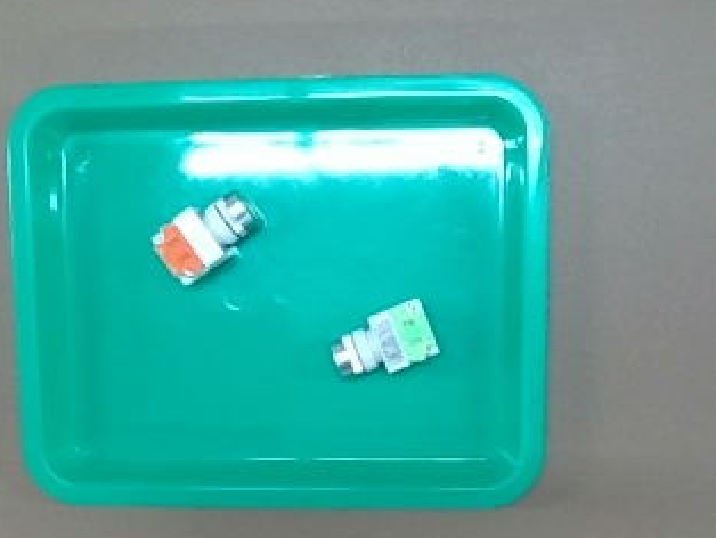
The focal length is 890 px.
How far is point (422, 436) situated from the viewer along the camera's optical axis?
57.0 cm

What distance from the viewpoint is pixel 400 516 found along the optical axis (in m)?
0.571

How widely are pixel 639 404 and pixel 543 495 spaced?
0.278 ft

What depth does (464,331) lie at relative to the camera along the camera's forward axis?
56.9 centimetres

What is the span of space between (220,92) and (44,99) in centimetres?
11.0

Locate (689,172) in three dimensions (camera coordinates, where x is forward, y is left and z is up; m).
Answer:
(0.563, -0.206, 0.059)

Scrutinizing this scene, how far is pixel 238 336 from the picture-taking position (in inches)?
22.72

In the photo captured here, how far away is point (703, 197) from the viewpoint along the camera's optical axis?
562 millimetres

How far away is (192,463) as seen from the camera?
575 millimetres

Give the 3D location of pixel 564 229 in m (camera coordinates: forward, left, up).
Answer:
(0.567, -0.130, 0.024)

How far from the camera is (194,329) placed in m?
0.578

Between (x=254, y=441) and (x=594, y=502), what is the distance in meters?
0.226

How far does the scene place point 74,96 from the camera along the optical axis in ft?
1.828

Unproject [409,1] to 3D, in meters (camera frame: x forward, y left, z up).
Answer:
(0.572, -0.031, 0.164)

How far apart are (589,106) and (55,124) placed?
1.095 feet

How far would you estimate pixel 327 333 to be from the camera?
0.574 metres

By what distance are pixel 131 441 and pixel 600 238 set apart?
333mm

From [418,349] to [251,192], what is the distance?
147 mm
